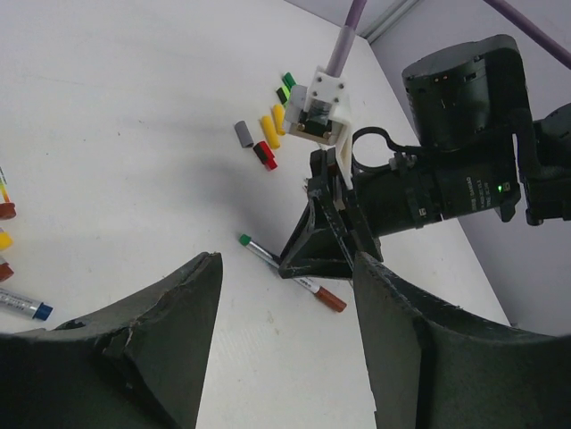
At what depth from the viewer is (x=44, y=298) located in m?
0.22

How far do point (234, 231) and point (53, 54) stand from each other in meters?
0.21

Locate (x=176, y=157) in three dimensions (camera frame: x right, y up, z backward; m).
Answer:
(-0.104, 0.057, -0.331)

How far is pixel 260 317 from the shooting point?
0.32 metres

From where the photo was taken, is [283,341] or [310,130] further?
[283,341]

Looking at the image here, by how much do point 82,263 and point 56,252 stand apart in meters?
0.02

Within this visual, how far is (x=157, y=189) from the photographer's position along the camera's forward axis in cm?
30.5

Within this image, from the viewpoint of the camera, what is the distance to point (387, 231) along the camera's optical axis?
0.28 m

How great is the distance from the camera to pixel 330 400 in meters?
0.33

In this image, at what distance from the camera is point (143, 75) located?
34.6cm

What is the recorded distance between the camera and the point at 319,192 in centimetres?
25.9

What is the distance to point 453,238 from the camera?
0.66m

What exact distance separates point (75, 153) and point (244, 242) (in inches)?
6.24

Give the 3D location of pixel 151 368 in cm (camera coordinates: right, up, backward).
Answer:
(-2.9, -3.3, -7.6)

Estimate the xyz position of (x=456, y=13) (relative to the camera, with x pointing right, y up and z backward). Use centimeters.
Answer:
(35.1, 42.0, -71.3)

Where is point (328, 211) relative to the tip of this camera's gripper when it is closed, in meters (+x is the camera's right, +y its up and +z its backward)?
(0.032, 0.023, -0.117)

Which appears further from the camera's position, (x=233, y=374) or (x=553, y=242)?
(x=553, y=242)

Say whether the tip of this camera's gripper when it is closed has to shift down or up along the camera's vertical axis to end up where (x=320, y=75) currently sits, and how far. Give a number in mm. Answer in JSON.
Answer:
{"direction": "up", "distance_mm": 104}

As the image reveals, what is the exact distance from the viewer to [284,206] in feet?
1.31

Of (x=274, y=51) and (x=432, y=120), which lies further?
(x=274, y=51)

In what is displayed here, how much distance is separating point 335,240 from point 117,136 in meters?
0.21

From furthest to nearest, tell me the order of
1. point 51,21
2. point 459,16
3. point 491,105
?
point 459,16 → point 51,21 → point 491,105

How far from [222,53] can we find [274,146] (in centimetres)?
14.1

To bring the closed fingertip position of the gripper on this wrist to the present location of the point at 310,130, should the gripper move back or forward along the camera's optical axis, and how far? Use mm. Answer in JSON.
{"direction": "forward", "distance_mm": 88}

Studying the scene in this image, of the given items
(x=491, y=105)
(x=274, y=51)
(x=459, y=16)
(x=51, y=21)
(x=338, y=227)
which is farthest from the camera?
(x=459, y=16)

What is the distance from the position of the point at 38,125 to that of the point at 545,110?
0.77 m

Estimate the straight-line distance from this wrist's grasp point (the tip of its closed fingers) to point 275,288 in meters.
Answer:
0.20
